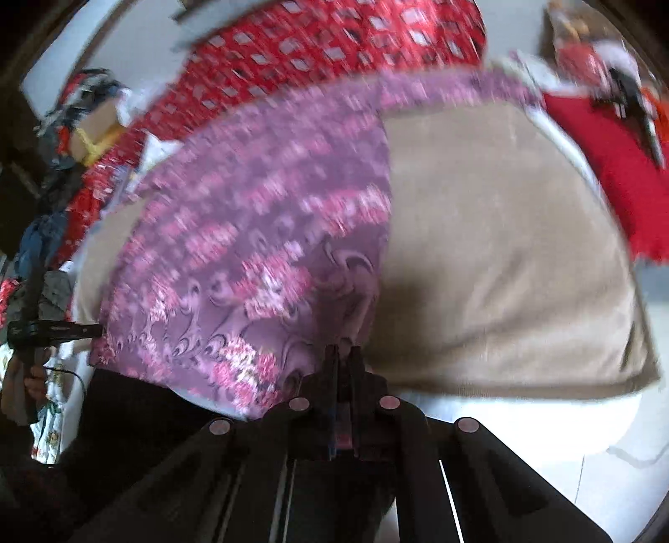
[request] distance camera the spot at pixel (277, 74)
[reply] It's 18.7 in away.
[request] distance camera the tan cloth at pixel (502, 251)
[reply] It's 6.3 in away.
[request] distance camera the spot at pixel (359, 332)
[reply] It's 6.5 in away.
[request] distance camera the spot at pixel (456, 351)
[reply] It's 6.1 in away.
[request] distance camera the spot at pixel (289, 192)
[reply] It's 9.1 in away.
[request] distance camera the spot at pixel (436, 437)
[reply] It's 2.6 in away.
